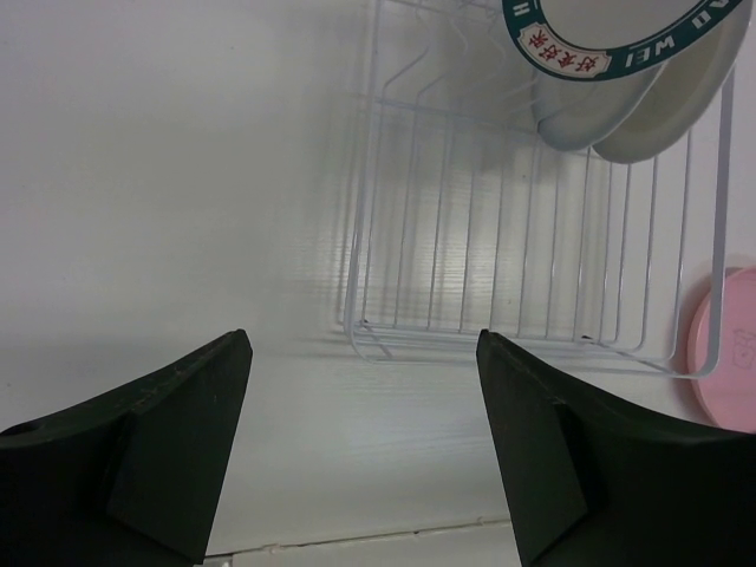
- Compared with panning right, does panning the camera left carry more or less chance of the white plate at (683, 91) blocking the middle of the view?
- Less.
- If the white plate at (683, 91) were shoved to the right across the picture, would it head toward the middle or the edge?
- The edge.
